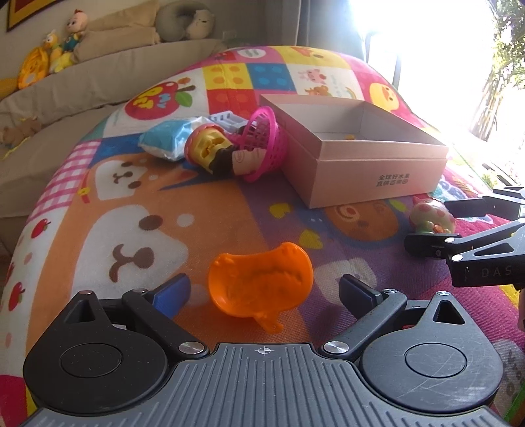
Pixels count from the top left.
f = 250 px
What's the minimum gripper opening that fits around the orange toy at (261, 285)? In cm, please. That'd be about 5.7 cm.
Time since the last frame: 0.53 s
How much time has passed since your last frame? It has been 0.53 s since my last frame.
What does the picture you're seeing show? An orange toy sits between black gripper fingers on a colorful cartoon-patterned surface, with a pink box and other small items behind it.
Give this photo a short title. Orange toy between gripper jaws
Checking: how far is the play mat at (164, 210) from my camera right now? In cm, please. Somewhere near 22.4 cm.
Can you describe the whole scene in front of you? Your black gripper is open around an orange object on a brightly patterned surface with cartoon animals and fruit. Behind it are a pink box and a cluster of small items, while another black gripper at the right is by a small round object. A beige sofa with plush toys on it is in the background, and bright light comes in at the upper right.
